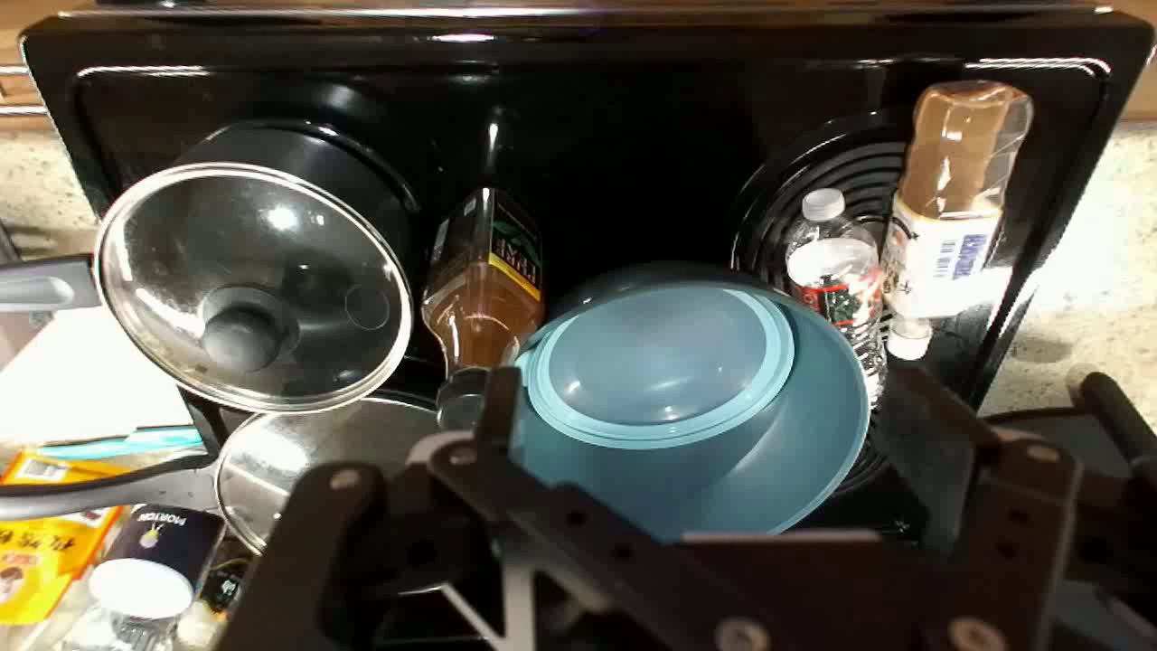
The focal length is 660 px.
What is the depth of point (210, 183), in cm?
39.5
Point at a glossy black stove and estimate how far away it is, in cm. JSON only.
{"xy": [656, 118], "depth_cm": 47.7}
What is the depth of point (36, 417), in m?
0.61
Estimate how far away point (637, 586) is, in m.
0.08
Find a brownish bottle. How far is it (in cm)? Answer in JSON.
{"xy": [484, 287], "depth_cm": 39.9}
